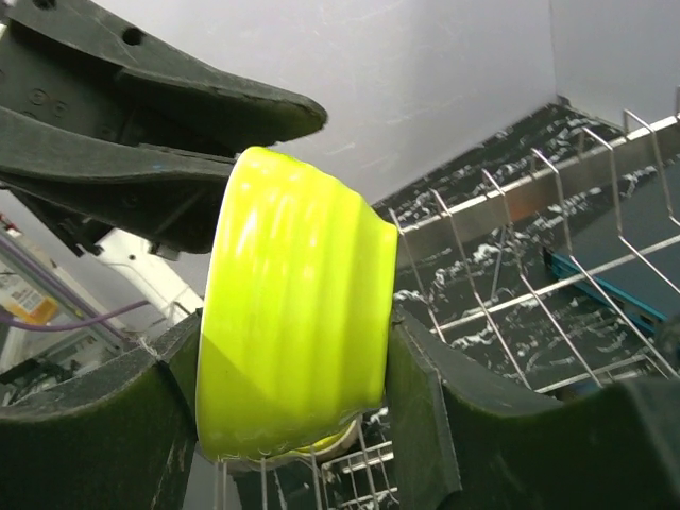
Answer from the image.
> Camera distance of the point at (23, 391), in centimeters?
93.6 cm
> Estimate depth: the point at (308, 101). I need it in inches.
6.2 in
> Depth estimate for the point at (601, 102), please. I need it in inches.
34.5 in
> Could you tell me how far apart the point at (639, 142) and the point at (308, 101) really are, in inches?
8.4 in
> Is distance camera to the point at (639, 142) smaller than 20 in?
yes
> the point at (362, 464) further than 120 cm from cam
no
